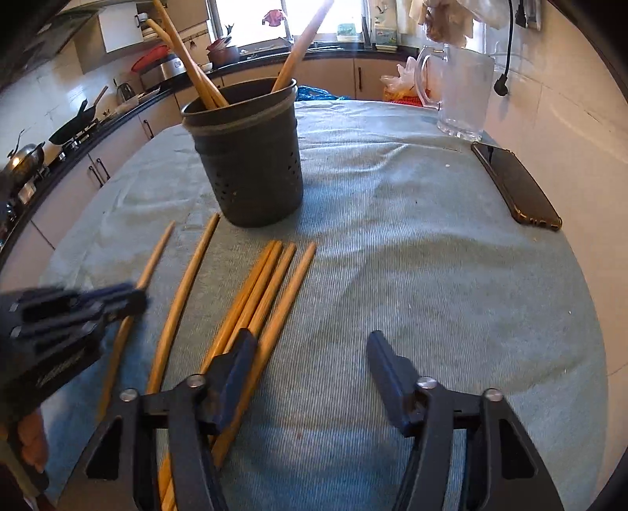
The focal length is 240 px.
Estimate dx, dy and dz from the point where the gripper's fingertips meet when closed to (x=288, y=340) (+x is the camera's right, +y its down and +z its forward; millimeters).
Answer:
(-13, 2, 2)

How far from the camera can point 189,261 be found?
6.81 inches

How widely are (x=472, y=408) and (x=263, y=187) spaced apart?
171 millimetres

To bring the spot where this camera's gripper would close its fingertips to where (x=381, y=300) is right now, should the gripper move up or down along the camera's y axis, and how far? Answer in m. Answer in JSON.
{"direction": "up", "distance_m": 0.019}

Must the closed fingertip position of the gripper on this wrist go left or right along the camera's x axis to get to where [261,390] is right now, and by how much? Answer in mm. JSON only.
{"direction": "left", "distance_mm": 27}

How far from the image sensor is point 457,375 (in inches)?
4.20

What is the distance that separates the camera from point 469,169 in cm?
22.0

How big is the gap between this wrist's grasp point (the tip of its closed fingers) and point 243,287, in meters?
0.06

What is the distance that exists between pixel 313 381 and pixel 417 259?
0.342 feet

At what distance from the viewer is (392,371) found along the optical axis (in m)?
0.09

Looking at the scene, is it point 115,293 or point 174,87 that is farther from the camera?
point 174,87

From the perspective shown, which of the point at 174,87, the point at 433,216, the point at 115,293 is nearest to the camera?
the point at 115,293

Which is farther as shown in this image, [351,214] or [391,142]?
[391,142]

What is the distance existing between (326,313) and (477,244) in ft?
0.43

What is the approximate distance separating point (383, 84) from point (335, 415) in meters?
1.41

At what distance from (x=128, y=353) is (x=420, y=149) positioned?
0.36 m

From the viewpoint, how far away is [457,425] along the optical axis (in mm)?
61

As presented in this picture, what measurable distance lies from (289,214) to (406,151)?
0.17m

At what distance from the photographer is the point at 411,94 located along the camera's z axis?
0.78 meters

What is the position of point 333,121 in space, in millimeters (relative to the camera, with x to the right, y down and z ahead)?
(36, -224, 310)

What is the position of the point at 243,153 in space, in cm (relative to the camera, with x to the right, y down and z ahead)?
(-4.1, -7.3, 13.2)

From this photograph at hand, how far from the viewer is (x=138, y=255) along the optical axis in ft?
0.61

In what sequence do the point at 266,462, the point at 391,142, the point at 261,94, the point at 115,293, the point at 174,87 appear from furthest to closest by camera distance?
the point at 174,87 → the point at 391,142 → the point at 261,94 → the point at 115,293 → the point at 266,462

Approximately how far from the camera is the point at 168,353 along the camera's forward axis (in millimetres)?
129

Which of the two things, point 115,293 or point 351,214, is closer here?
point 115,293

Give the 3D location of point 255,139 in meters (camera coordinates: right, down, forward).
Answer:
(-0.032, -0.079, 0.127)

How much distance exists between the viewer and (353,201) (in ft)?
0.64
